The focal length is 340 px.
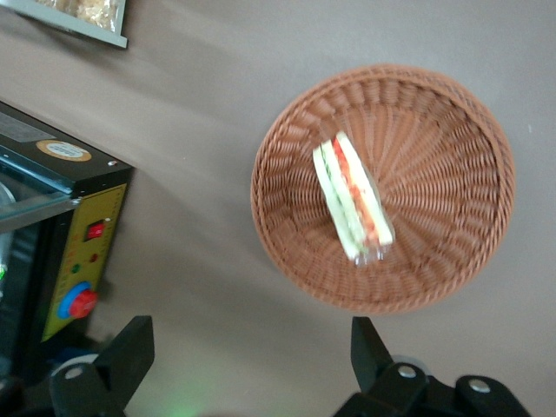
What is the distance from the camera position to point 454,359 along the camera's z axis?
48.4 cm

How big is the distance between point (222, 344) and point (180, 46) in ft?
1.461

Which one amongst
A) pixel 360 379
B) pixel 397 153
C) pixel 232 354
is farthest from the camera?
pixel 232 354

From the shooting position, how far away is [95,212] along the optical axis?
0.434 m

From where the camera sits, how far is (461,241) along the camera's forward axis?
0.408m

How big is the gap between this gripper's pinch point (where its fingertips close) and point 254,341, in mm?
404

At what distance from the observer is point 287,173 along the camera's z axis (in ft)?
1.439

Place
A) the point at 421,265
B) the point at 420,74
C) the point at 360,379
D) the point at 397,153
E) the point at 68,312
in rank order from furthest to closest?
1. the point at 68,312
2. the point at 421,265
3. the point at 397,153
4. the point at 420,74
5. the point at 360,379

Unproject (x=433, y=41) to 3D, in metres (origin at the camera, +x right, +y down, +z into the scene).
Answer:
(0.176, -0.197, 0.383)

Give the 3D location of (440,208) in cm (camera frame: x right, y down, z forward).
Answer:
(19.8, -0.6, 41.7)

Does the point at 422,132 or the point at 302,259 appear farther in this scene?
the point at 302,259

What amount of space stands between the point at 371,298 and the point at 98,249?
0.388 meters

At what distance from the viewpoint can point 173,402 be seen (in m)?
0.599

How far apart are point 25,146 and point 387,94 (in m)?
0.425

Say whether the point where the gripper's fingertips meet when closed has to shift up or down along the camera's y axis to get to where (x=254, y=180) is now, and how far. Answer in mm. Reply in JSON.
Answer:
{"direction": "up", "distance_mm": 92}

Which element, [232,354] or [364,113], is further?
[232,354]

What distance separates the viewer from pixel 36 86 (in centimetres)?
47.9

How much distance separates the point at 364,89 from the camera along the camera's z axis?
0.376 meters

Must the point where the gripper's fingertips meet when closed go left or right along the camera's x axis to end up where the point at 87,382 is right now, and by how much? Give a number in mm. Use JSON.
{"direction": "left", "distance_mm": 45}

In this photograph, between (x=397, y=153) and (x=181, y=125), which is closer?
(x=397, y=153)

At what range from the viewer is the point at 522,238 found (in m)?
0.424

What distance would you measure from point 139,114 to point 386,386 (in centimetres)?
47.1

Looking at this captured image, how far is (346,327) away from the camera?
19.76 inches

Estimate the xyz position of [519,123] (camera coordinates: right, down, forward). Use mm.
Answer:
(279, -104, 391)

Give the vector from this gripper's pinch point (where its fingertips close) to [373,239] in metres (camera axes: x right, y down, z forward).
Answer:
(0.102, -0.027, 0.165)

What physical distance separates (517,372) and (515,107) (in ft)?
1.190

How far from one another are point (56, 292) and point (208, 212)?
0.221m
